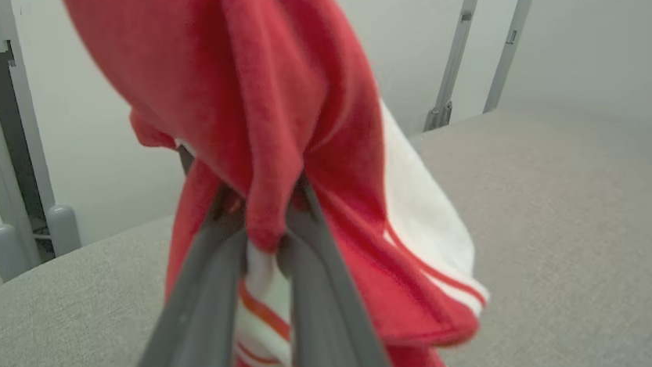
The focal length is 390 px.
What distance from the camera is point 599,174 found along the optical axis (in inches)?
22.28

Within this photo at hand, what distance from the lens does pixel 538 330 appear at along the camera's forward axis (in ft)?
1.073

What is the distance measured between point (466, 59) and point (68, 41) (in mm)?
920

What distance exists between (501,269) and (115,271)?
1.165 ft

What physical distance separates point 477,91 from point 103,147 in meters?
0.894

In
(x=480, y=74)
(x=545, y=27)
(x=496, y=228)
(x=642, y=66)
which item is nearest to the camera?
(x=496, y=228)

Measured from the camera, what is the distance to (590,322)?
343 mm

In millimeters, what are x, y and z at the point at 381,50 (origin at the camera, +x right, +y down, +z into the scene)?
(117, -284, 815)

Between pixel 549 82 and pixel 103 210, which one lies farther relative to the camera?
pixel 549 82

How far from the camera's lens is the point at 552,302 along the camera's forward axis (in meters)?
0.353

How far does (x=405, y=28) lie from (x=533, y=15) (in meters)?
0.288

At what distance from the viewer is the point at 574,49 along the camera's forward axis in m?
0.840

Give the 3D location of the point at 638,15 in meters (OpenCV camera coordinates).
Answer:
(0.584, -0.315, 0.750)

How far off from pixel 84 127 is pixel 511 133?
0.686 metres

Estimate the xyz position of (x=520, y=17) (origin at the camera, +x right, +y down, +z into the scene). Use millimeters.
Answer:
(436, -375, 889)

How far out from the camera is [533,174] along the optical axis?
1.794 ft

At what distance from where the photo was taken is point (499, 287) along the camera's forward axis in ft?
1.183

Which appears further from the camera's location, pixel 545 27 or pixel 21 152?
pixel 545 27

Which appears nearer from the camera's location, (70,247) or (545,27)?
(70,247)

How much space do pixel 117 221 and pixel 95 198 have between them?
66 millimetres

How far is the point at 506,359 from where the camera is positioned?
302mm

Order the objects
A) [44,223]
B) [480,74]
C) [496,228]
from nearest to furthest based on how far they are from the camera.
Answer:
[496,228]
[44,223]
[480,74]

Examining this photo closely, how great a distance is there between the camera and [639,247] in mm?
432
